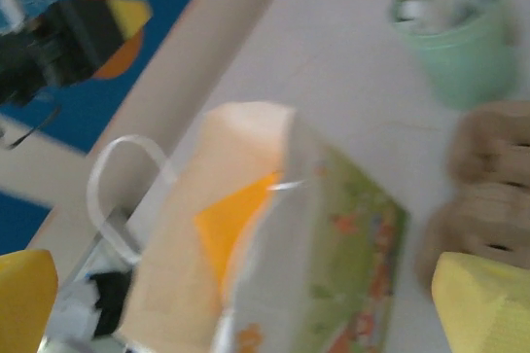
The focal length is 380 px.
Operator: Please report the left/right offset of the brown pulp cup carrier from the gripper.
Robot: That's 22.7 centimetres right.
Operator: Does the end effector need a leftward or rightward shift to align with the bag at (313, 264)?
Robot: The answer is right.
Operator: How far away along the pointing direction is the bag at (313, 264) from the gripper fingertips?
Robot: 15.7 centimetres forward.
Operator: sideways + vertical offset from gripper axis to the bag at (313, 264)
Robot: You'd move 5.7 centimetres right and 15.9 centimetres down.
